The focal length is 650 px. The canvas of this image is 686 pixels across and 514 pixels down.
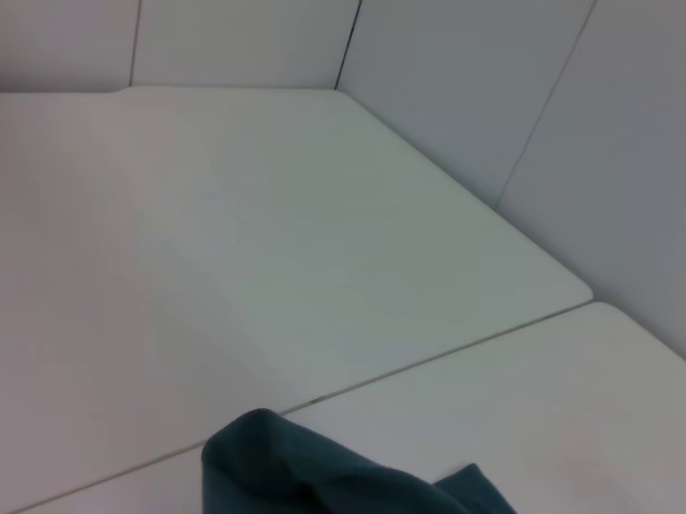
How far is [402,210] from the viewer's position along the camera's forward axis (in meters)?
0.887

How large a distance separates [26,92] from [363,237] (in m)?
0.472

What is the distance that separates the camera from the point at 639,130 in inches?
31.59

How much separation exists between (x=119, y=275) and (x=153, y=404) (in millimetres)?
157

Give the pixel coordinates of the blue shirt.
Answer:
(321, 478)

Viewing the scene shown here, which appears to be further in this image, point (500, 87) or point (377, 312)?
point (500, 87)

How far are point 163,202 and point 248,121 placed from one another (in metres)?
0.282

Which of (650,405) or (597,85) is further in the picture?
(597,85)

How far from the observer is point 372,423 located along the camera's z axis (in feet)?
1.830

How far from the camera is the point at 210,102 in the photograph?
979mm

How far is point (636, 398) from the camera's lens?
70.1 centimetres

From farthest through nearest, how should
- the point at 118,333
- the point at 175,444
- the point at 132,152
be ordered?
1. the point at 132,152
2. the point at 118,333
3. the point at 175,444

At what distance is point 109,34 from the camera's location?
87.2 cm

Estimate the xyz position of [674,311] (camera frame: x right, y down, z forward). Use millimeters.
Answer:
(414, 61, 806)

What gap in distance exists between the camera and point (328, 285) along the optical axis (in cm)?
69.8

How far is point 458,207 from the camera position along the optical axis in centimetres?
94.4

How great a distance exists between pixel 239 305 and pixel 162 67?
0.481 metres

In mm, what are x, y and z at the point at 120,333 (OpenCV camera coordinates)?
(-182, 62, 556)
